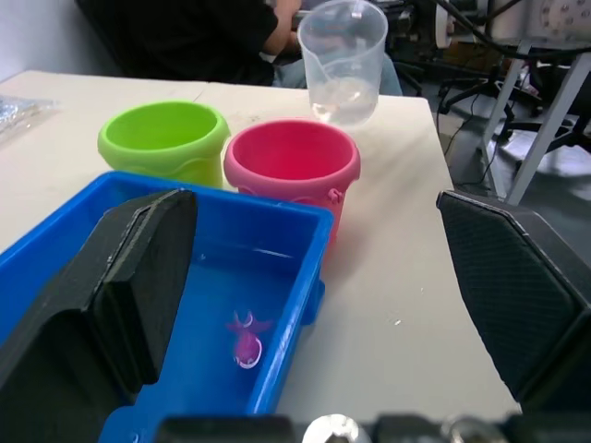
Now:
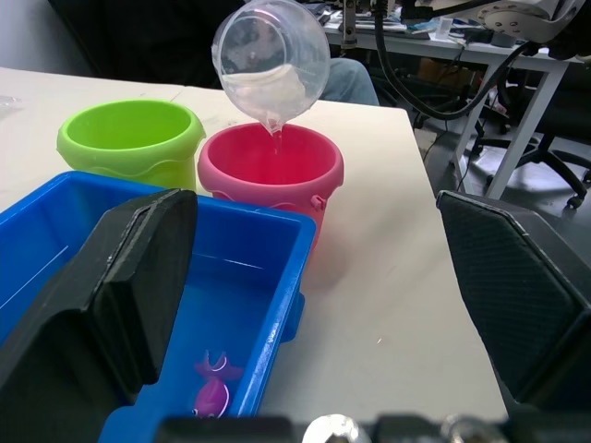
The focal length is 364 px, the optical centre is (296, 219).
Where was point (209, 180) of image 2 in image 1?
[234, 176]
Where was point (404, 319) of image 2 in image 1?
[419, 304]
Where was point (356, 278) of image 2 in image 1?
[375, 265]
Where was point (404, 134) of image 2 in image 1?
[426, 125]
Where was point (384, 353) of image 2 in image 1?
[400, 336]
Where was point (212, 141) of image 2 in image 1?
[237, 139]
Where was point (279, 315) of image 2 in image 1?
[299, 300]
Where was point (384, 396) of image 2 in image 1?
[399, 374]
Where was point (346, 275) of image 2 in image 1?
[365, 263]
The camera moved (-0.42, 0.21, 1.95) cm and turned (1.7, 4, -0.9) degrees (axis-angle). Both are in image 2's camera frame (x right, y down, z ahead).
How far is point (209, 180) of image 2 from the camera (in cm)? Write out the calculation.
Same point in image 1: (234, 176)
Lens distortion: small
Corrected for the turn = (234, 176) rotated by (-1.7, -4, 0.9) degrees = (208, 185)
Parallax in y = 185 - 180 = 5 px, too small to triangulate
Depth by eye ≈ 25.3 cm
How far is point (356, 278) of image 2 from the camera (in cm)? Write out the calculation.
Same point in image 1: (375, 265)
Lens distortion: small
Corrected for the turn = (375, 265) rotated by (-1.7, -4, 0.9) degrees = (348, 276)
Parallax in x = 348 - 356 = -8 px, too small to triangulate
Depth by eye ≈ 30.5 cm
